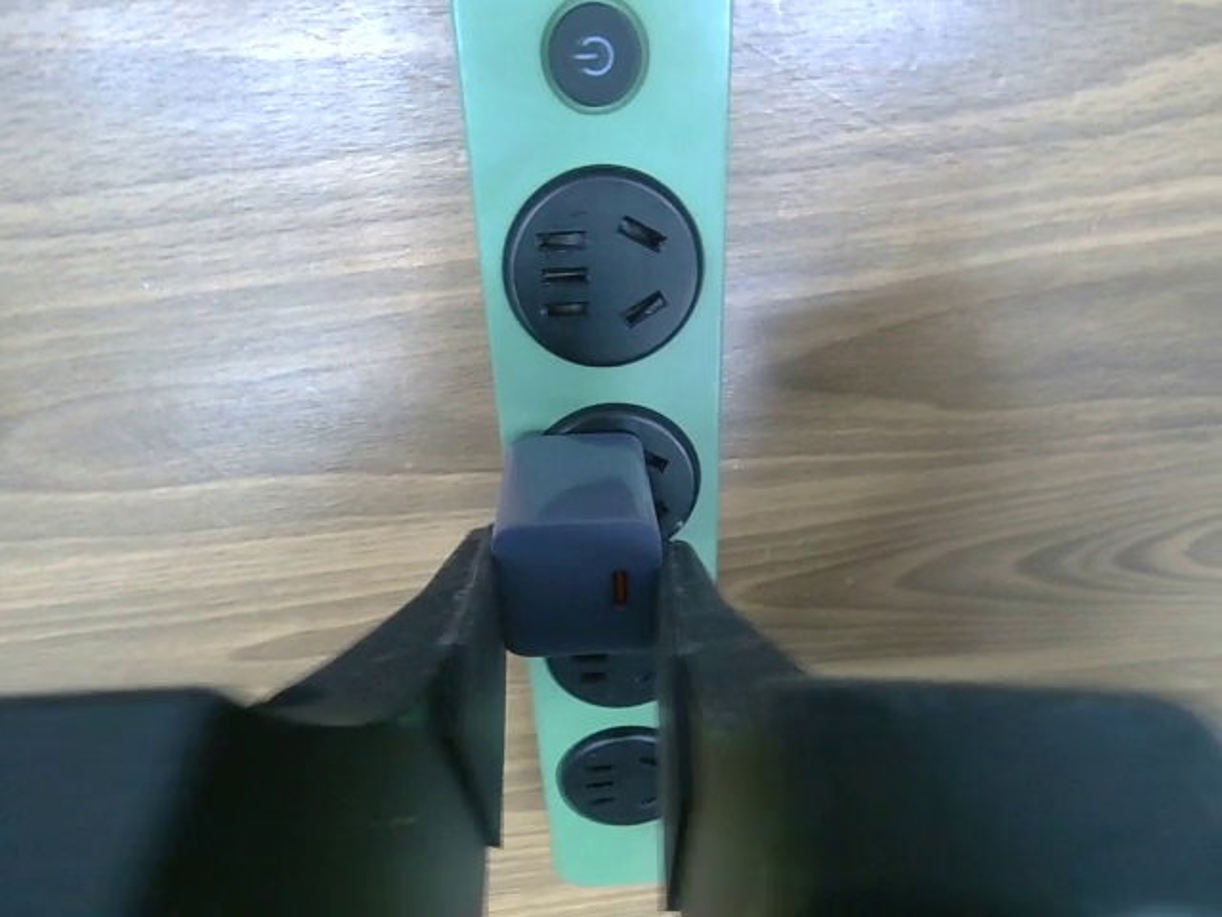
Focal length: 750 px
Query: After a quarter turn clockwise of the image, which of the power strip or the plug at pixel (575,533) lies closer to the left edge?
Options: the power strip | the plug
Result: the plug
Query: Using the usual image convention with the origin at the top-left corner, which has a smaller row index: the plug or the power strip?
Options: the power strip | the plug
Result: the power strip
